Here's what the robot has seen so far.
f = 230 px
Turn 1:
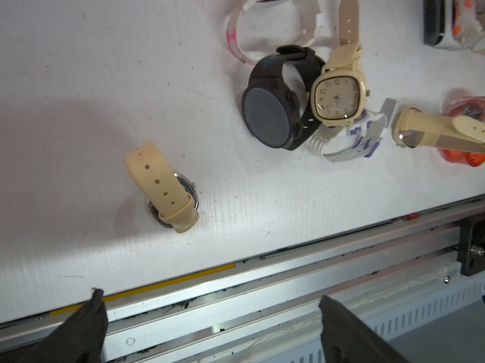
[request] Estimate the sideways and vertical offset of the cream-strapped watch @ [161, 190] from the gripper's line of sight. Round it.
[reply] left: 2 cm; up: 4 cm
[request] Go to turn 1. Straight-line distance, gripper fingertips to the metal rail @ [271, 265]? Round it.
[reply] 12 cm
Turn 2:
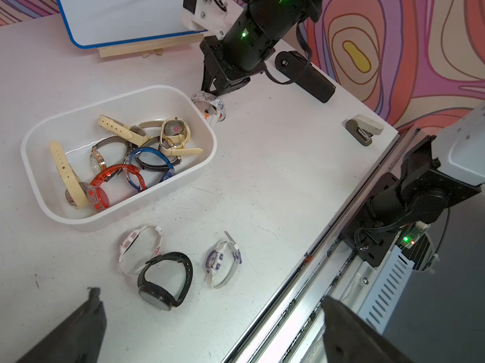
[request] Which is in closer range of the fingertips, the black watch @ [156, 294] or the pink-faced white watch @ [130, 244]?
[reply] the black watch
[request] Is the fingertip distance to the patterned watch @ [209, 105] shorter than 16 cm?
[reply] no
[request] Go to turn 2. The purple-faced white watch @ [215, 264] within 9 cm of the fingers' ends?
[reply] no
